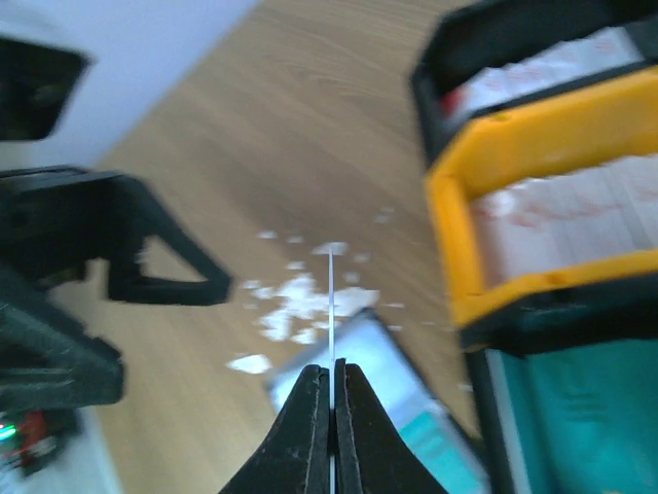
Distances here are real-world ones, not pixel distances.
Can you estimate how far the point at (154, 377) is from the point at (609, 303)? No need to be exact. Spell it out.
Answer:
Thirty-six centimetres
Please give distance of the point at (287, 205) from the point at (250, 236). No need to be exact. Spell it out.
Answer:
Five centimetres
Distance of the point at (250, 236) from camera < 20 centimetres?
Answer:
No
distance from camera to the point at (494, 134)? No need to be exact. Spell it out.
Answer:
Twenty-six centimetres
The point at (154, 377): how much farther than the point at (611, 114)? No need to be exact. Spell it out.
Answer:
Thirteen centimetres
